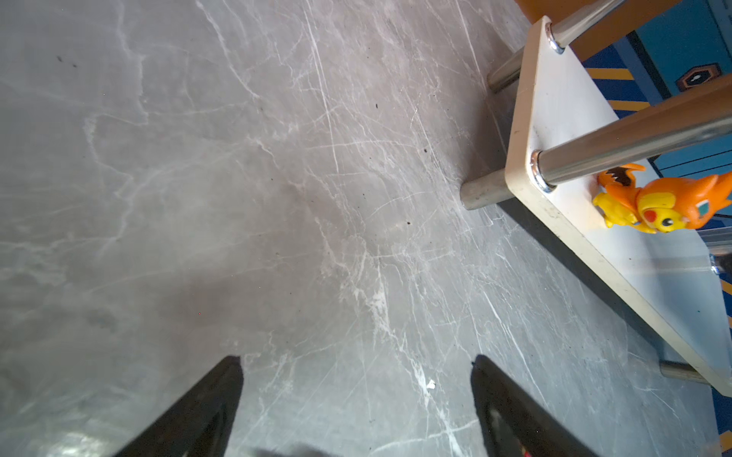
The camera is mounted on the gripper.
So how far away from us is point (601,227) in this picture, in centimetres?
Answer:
21.9 cm.
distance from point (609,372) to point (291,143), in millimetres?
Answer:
439 mm.
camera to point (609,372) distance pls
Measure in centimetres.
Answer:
31.2 cm.
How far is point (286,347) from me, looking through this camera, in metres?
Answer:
0.144 m.
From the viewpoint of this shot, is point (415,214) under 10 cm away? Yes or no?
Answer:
No.
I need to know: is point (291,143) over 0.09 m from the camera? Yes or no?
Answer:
Yes.
